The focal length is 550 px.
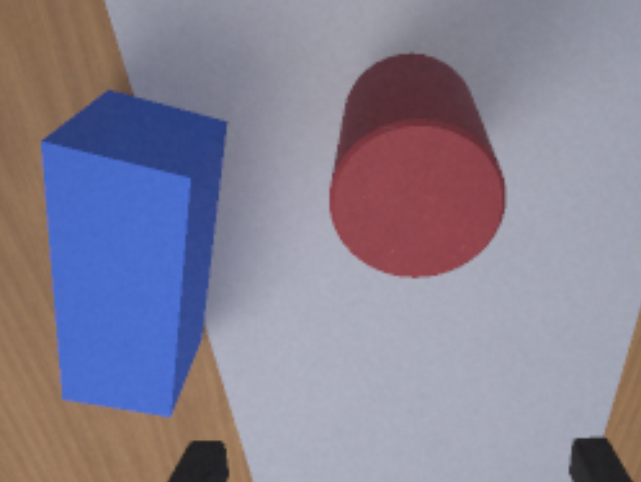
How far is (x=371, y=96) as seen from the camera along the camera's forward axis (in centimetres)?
17.8

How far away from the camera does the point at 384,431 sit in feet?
1.052

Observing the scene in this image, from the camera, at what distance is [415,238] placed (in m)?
0.166

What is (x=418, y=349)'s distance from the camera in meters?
0.284

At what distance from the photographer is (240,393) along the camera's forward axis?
0.313 m

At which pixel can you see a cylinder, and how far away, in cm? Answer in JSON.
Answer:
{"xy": [415, 171], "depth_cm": 15.5}

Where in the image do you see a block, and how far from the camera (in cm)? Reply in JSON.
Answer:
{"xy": [132, 248], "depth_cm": 20.4}

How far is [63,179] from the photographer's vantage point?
0.632 ft

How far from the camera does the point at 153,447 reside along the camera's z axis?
1.132 feet
